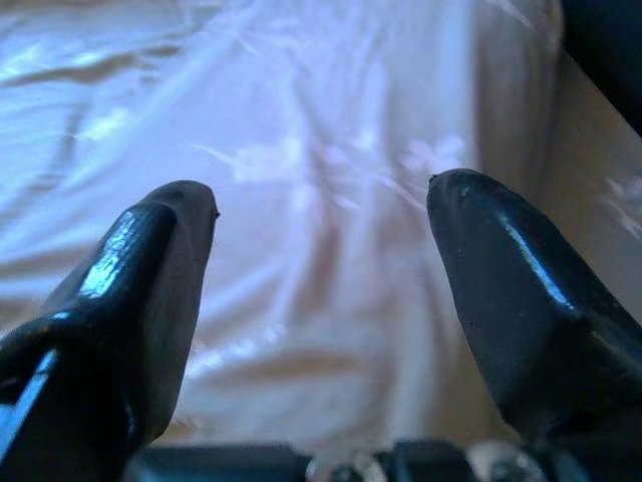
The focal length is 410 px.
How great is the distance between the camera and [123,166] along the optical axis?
0.964 feet

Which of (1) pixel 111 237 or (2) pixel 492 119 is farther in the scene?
(2) pixel 492 119

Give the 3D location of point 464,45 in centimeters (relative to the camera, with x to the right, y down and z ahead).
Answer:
(11.0, -14.5, 30.8)

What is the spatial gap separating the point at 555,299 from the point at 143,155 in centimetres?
30.0

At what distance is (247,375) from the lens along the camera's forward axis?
18.6 centimetres

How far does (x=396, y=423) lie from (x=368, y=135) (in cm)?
17.6

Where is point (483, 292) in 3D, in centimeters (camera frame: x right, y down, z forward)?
(3.0, 1.1, 7.5)

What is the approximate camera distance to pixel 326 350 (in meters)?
0.186

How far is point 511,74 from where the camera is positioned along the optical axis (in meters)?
0.288

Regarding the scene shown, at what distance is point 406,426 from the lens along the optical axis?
0.544ft

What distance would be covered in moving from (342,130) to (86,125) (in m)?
0.379

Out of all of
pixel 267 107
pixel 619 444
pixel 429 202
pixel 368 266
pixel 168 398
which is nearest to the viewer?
pixel 619 444

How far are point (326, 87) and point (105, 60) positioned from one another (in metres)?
0.423

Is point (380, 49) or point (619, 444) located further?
point (380, 49)

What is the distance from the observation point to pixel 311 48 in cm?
34.7

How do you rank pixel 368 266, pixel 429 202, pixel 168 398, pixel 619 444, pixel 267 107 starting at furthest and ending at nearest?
pixel 267 107 → pixel 368 266 → pixel 429 202 → pixel 168 398 → pixel 619 444

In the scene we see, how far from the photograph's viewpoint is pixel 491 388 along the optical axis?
0.241ft

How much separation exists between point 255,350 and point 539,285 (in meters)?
0.154

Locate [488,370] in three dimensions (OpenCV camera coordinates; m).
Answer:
(0.031, 0.025, 0.075)

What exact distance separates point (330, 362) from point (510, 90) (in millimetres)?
223

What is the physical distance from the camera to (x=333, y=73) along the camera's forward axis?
317mm

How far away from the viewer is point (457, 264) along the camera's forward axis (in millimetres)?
86

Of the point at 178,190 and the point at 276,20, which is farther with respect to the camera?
the point at 276,20
